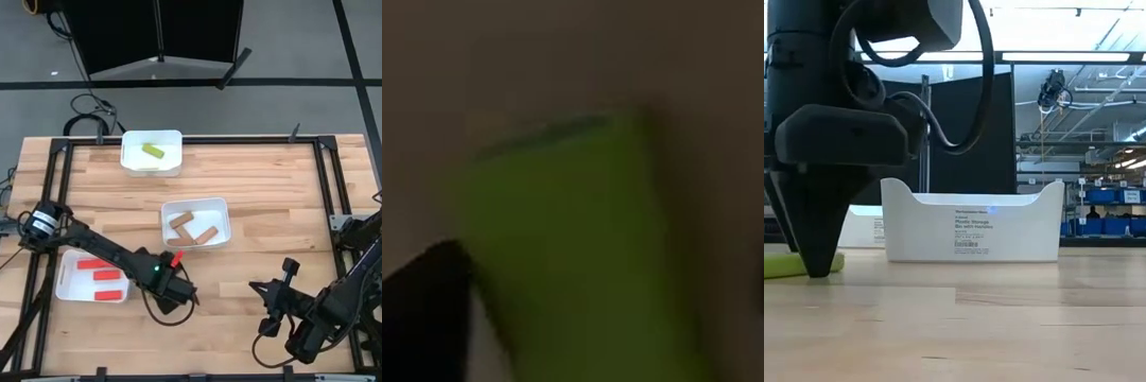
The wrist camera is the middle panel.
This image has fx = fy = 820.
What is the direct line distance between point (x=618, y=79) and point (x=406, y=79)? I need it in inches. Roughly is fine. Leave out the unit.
1

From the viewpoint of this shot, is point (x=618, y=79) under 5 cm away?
No

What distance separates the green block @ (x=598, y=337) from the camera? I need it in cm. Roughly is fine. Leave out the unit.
10

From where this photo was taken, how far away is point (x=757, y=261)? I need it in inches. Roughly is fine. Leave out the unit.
4

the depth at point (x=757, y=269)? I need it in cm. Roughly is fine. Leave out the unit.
11

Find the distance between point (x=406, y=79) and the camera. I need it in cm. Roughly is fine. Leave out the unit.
10

